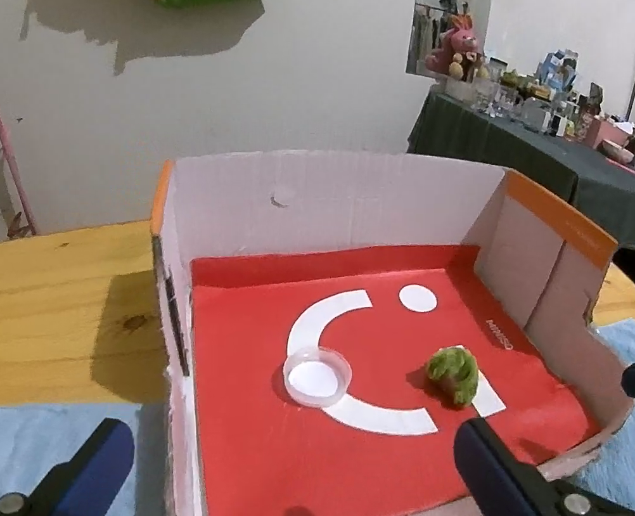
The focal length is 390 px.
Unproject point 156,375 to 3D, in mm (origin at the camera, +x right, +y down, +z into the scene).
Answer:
(-106, 75, 229)

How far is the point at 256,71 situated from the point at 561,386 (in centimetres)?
107.8

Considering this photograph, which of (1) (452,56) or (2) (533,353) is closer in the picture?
(2) (533,353)

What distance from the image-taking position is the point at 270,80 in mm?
1056

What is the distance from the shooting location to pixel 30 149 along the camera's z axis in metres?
0.924

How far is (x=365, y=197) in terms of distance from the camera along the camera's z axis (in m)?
0.299

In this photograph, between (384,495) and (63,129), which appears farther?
(63,129)

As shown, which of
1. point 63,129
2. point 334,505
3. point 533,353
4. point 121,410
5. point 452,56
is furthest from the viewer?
point 452,56

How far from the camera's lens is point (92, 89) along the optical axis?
2.969 feet

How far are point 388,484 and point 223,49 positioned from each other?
3.637ft

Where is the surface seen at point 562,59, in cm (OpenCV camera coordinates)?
(89.8, -76.4, 107.9)

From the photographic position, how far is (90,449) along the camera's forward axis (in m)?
0.074

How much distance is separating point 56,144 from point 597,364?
1.303 m

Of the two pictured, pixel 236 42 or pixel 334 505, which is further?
pixel 236 42

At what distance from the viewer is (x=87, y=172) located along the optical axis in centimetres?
103.3

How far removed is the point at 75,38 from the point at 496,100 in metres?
1.233

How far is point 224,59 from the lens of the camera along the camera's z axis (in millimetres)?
983

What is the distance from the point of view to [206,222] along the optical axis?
0.268 metres

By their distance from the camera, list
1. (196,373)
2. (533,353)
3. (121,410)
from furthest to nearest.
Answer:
(533,353)
(196,373)
(121,410)

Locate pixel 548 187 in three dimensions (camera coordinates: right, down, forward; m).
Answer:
(0.512, -0.173, 0.742)

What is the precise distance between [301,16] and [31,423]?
113.5 centimetres

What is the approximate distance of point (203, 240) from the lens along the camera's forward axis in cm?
27.4

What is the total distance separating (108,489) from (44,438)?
0.151 metres
